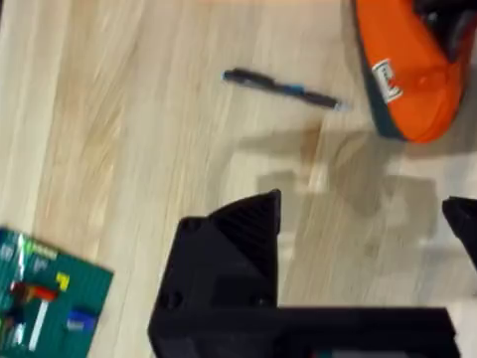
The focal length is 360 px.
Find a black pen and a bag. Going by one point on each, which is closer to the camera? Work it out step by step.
Black pen: at (279, 88), depth ≈ 39.4 cm
Bag: at (413, 70), depth ≈ 31.2 cm
Depths: 31.2 < 39.4
Answer: bag
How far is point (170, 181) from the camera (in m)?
0.42
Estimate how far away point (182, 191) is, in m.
0.42
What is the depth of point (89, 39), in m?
0.42
